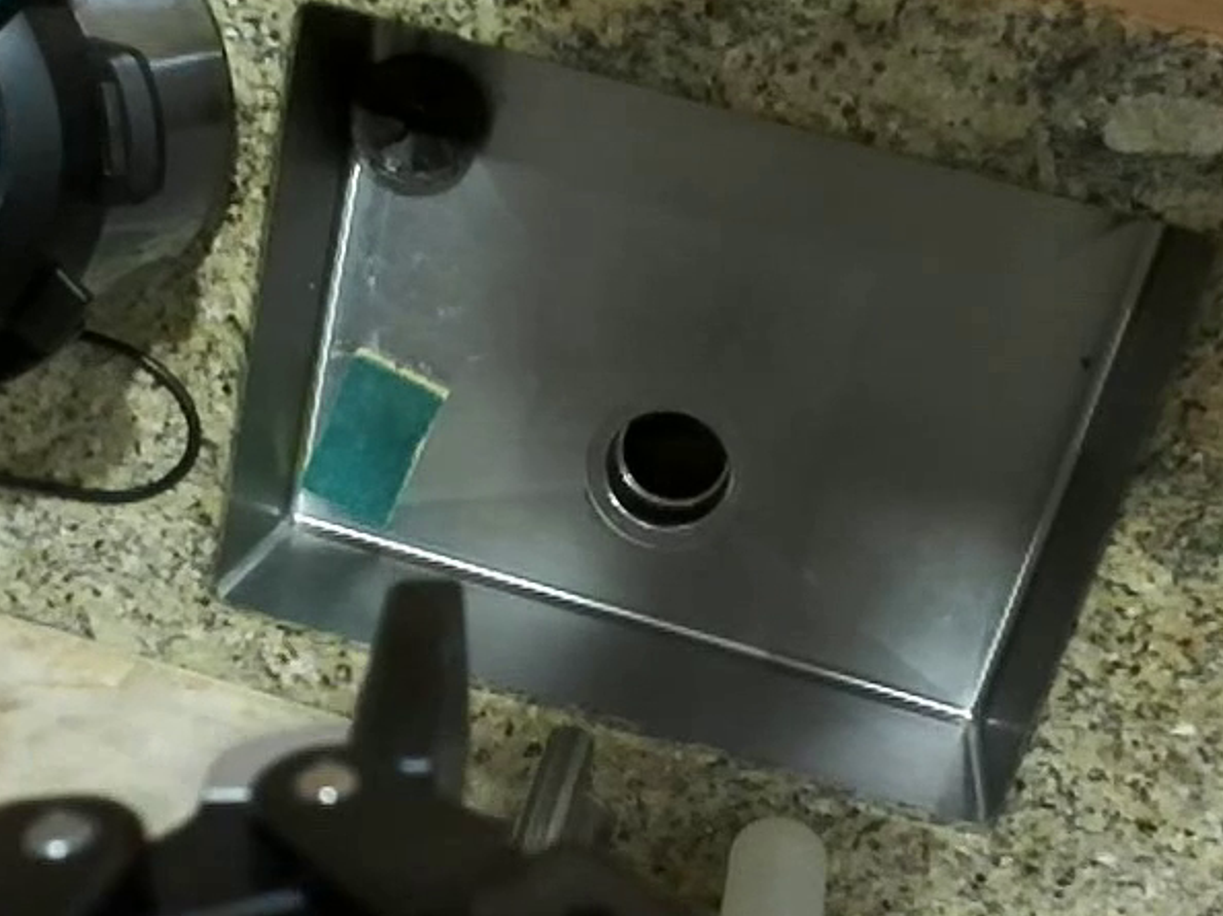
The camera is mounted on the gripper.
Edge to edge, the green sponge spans 7 cm.
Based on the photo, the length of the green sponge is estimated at 12 cm.
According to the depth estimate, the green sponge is 104 cm from the camera.
